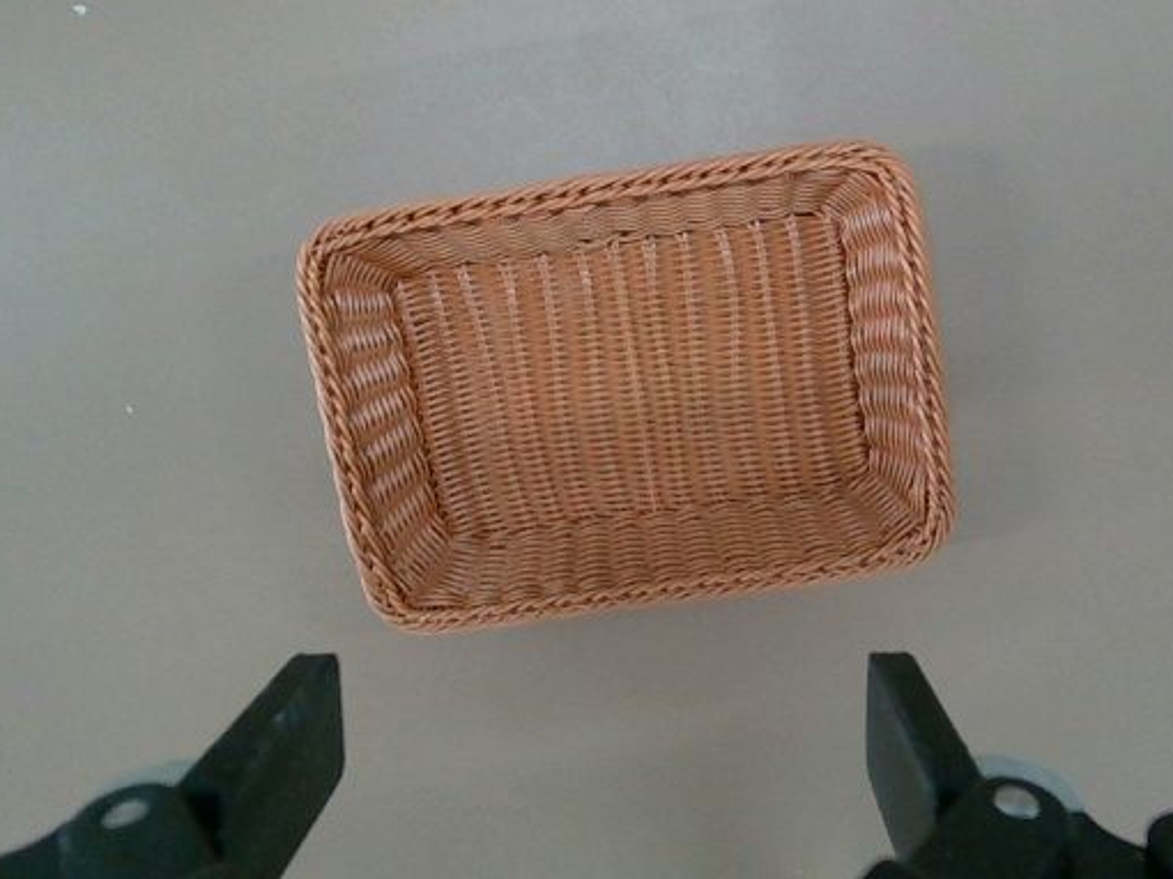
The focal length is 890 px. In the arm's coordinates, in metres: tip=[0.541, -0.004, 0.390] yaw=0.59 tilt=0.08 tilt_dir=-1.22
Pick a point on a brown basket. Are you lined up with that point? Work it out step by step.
Brown basket: pixel (647, 385)
Going straight down, the gripper lands at: (657, 334)
Offset right in the image ≈ -0.007 m
Offset up in the image ≈ -0.032 m
Image right, in the arm's axes = (cos(yaw), sin(yaw)) = (cos(0.59), sin(0.59)) = (0.831, 0.556)
Image up, in the arm's axes = (-sin(yaw), cos(yaw)) = (-0.556, 0.831)
Move = offset right × image right + offset up × image up = -0.007 × (0.831, 0.556) + (-0.032) × (-0.556, 0.831) = (0.012, -0.030) m
New position = tip + move = (0.541, -0.004) + (0.012, -0.030) = (0.553, -0.034) m
Length of the move = √(0.012² + (-0.030)²) = 0.032 m
Lined up (within 0.02 m)? 0.032 ≥ 0.02, so no
